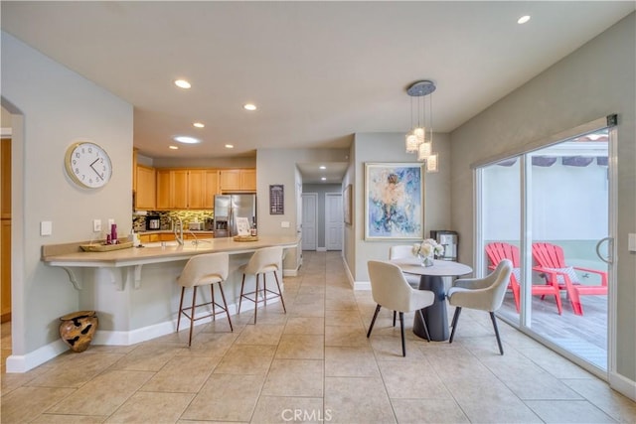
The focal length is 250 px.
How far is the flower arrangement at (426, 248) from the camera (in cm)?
271.7
